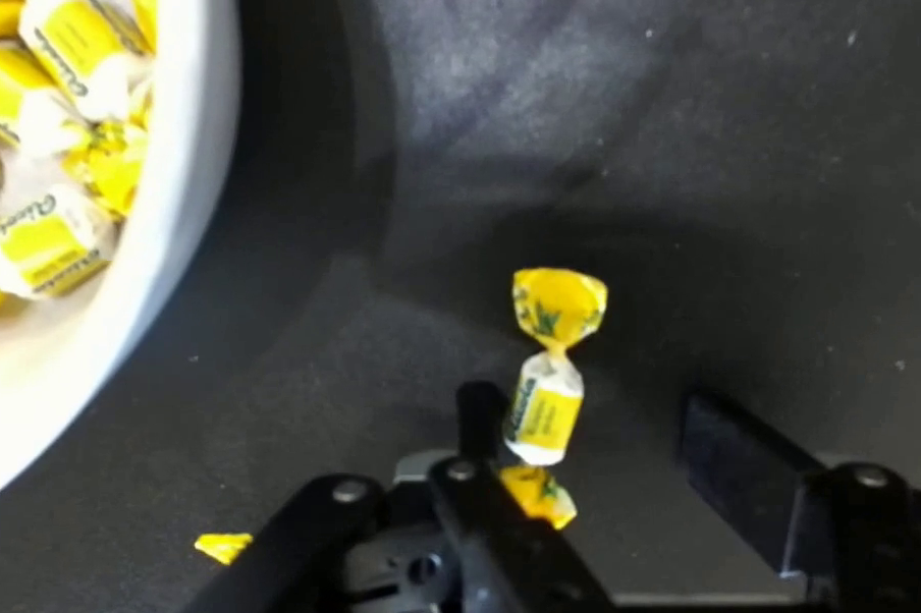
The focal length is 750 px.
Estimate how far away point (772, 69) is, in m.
0.149
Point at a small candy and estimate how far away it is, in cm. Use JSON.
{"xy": [47, 245], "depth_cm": 14.2}
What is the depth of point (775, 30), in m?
0.147
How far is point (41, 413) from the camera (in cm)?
9.6
